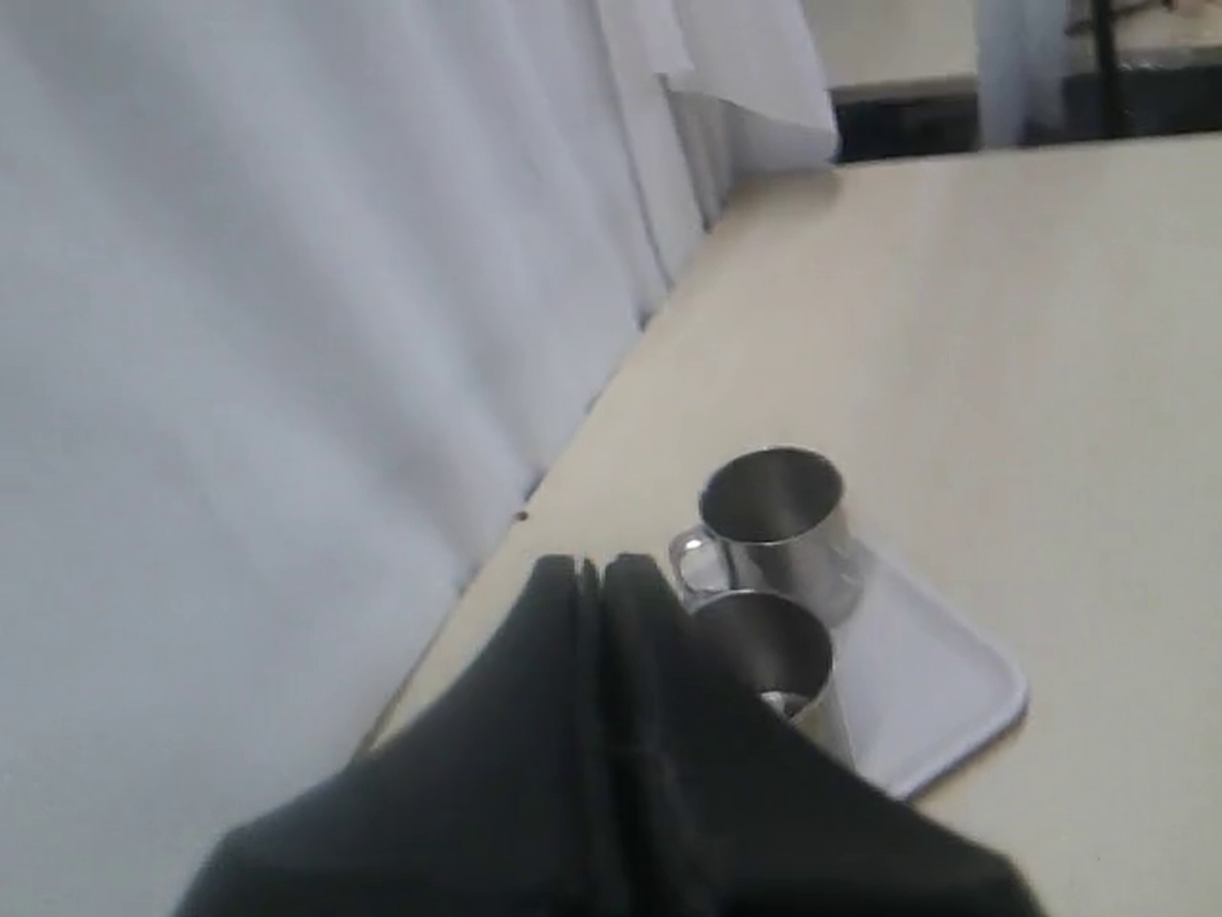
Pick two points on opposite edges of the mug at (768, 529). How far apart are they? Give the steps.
Physical span ≈ 9.1 cm
Edge pixels: (699, 517), (855, 545)
Span in pixels = sqrt((855 - 699)^2 + (545 - 517)^2) = 158 px
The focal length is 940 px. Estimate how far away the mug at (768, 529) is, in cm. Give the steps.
Depth = focal length * physical span / span in pixels = 940 * 9.1 / 158 = 54.1 cm
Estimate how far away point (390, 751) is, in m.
0.070
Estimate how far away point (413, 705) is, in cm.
60.0
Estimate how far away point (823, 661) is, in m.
0.454
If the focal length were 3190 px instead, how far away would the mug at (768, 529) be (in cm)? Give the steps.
Depth = focal length * physical span / span in pixels = 3190 * 9.1 / 158 = 183.7 cm
